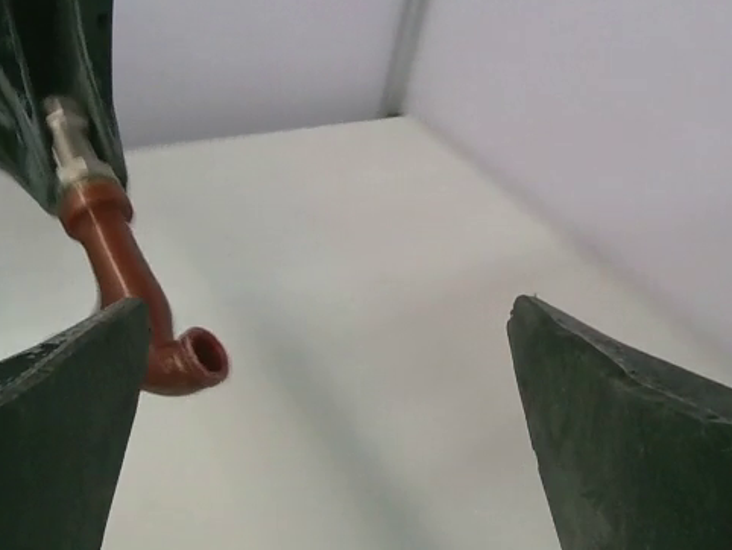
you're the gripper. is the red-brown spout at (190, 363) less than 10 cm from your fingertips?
yes
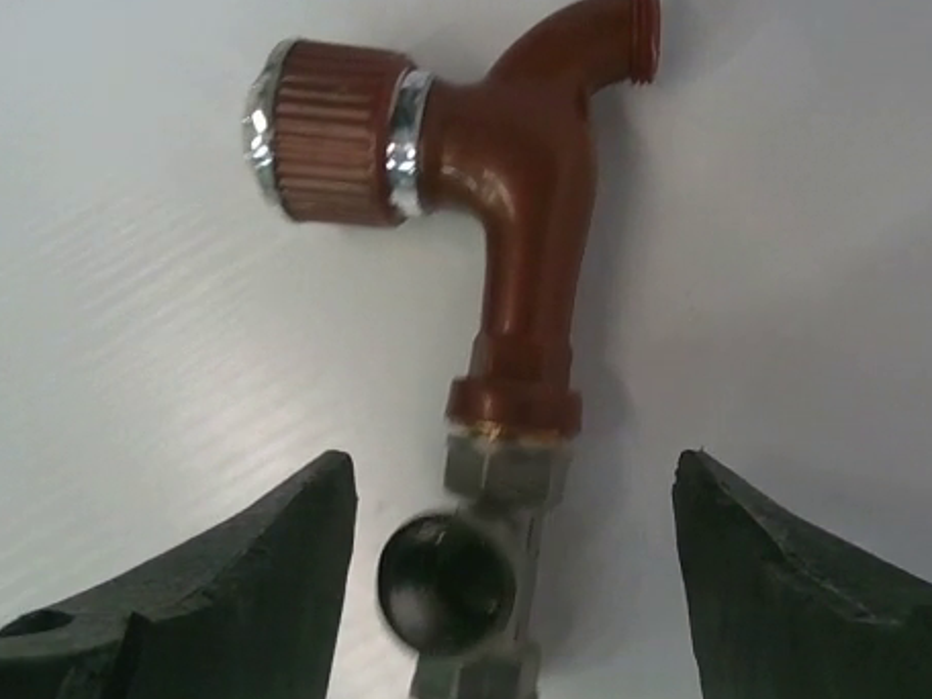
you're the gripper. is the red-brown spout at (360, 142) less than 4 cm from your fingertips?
no
